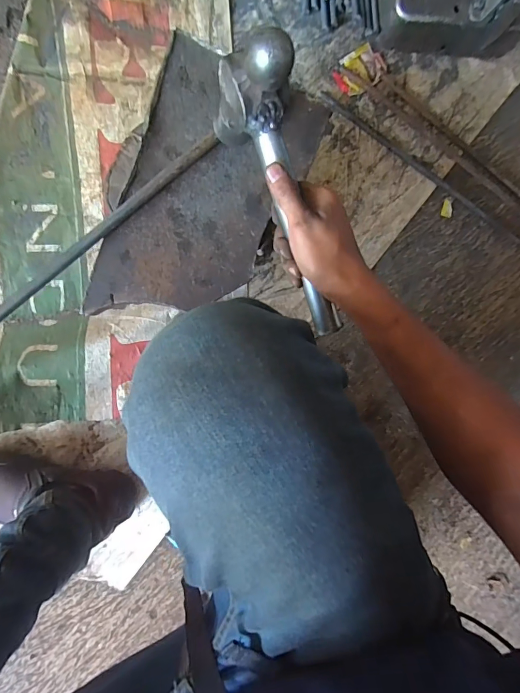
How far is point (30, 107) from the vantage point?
1.904ft

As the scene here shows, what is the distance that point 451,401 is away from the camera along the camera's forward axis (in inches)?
12.03

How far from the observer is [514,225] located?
2.443ft

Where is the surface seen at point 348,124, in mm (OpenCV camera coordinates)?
(155, -388, 670)

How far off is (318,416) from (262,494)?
4.1cm

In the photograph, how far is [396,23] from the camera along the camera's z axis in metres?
0.636

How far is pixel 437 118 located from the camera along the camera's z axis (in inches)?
27.43

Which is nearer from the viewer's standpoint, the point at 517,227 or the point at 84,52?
the point at 84,52

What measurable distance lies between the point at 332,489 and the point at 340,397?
0.043 m

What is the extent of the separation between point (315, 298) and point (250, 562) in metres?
0.251

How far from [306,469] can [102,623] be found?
0.665 metres

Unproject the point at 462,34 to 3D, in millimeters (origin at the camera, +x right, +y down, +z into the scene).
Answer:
(345, -533, 654)

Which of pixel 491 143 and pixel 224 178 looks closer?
pixel 224 178

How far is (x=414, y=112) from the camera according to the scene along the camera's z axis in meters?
0.690

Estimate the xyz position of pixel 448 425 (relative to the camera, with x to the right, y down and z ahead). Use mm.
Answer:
(154, 65, 313)

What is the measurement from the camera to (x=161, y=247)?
1.341 feet

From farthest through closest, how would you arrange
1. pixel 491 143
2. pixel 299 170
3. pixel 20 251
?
pixel 491 143 → pixel 20 251 → pixel 299 170

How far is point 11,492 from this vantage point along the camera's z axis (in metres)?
0.534

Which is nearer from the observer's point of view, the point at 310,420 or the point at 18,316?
the point at 310,420

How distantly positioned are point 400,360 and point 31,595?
1.544 ft

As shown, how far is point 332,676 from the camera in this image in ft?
0.806

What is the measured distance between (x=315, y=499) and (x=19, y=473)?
52.9 cm

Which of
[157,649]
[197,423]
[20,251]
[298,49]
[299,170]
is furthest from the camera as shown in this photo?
[298,49]
